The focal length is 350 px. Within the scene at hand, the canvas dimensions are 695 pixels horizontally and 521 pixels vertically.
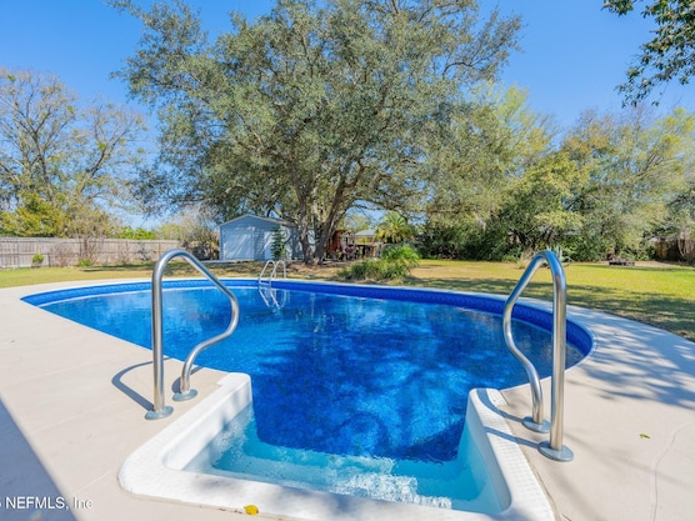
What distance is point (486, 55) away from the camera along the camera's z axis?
43.8 feet

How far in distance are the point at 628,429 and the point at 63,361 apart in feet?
14.5

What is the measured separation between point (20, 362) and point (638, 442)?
472cm

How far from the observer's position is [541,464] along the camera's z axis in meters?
1.67

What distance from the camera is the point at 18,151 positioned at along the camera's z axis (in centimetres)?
2103

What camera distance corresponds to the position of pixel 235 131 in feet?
33.8

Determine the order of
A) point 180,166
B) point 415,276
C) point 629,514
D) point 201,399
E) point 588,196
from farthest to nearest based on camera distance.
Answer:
point 588,196, point 180,166, point 415,276, point 201,399, point 629,514

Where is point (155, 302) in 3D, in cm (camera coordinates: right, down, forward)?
(-108, 24, 202)

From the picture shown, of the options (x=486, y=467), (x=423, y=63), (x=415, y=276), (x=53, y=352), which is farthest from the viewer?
(x=415, y=276)

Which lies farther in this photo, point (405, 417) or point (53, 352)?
point (53, 352)

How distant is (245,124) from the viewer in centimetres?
1036

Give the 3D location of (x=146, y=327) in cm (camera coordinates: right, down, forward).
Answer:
(-336, 113, 603)

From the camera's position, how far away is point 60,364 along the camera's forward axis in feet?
10.6

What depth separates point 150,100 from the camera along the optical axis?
11867 millimetres

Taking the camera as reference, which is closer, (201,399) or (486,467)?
(486,467)

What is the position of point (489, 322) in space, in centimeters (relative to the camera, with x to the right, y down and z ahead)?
(248, 108, 610)

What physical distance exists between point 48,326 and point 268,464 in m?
4.17

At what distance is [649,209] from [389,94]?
1791 cm

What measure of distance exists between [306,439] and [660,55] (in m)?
7.43

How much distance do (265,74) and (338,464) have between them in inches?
481

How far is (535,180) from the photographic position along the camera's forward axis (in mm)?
18279

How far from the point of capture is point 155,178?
14.8 metres

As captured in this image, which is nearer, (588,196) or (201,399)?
(201,399)
